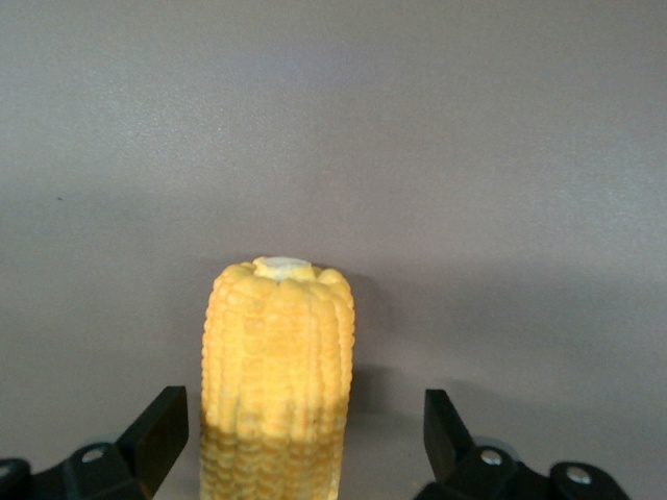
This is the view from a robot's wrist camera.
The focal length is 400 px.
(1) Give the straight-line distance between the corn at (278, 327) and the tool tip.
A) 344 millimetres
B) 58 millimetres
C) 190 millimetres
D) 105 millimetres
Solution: B
